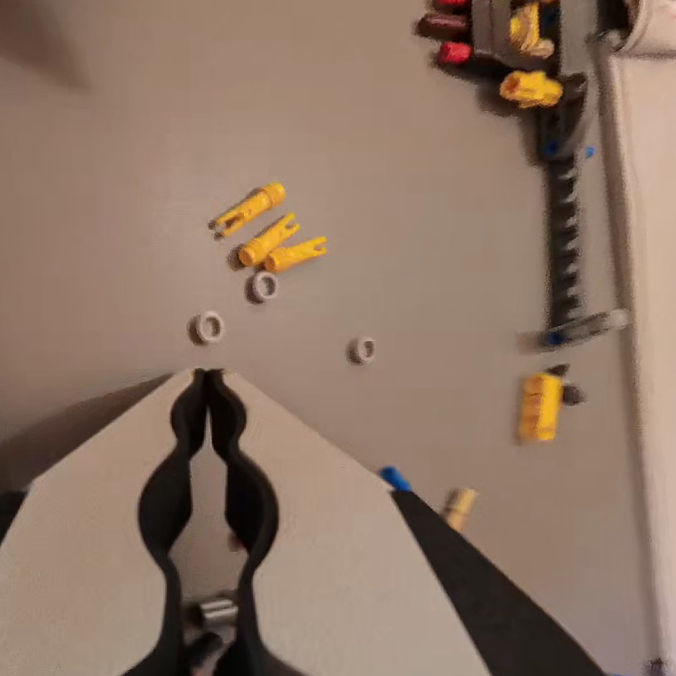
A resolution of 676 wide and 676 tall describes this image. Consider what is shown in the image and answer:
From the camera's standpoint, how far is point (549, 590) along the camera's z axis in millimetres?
248

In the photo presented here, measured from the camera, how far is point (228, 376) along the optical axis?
4.98 inches

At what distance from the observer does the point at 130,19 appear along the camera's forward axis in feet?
0.49

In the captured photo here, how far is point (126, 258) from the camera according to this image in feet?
0.47

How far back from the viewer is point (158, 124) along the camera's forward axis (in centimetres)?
15.3

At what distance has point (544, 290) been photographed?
0.816ft

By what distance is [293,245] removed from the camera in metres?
0.18
